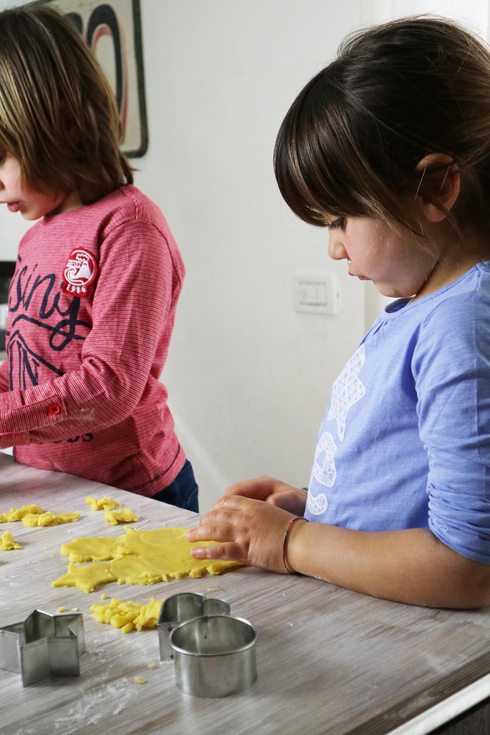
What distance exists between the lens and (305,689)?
0.57 m

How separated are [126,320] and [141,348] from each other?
0.05 meters

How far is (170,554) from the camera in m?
0.83

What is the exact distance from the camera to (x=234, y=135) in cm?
214

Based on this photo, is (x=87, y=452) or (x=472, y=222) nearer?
(x=472, y=222)

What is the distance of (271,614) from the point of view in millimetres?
697

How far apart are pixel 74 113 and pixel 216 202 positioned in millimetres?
1068

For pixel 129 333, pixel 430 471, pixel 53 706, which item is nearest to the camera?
pixel 53 706

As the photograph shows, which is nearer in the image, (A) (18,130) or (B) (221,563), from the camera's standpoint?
(B) (221,563)

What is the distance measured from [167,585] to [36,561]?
0.54ft

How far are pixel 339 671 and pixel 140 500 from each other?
1.54ft

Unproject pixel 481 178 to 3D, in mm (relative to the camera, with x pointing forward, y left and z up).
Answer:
(747, -223, 178)

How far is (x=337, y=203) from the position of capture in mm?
736

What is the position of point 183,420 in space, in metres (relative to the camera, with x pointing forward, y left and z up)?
(2.48, 0.19, -0.17)

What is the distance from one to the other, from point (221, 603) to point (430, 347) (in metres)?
0.29

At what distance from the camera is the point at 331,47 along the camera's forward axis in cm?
185

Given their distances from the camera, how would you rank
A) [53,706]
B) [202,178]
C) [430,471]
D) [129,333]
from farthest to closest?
[202,178], [129,333], [430,471], [53,706]

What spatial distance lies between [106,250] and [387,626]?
0.69 m

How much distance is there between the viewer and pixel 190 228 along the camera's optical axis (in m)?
2.32

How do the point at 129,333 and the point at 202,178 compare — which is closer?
the point at 129,333

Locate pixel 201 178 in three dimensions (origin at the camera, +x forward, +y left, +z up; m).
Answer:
(2.26, 0.13, 0.54)

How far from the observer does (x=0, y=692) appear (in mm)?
601

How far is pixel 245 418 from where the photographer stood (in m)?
2.28
